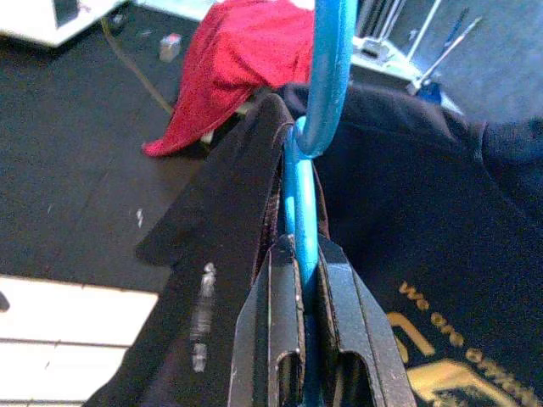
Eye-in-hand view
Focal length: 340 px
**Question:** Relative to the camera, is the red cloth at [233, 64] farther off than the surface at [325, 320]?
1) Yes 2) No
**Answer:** 1

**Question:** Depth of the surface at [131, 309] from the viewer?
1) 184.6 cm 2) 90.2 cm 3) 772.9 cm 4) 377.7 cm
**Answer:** 2

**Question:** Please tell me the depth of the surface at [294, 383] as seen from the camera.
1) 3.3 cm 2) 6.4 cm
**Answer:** 2

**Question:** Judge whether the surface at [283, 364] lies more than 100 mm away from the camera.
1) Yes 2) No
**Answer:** 2

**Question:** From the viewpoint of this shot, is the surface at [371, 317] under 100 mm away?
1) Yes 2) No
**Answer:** 1

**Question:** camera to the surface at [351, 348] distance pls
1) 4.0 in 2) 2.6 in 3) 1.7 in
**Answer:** 2

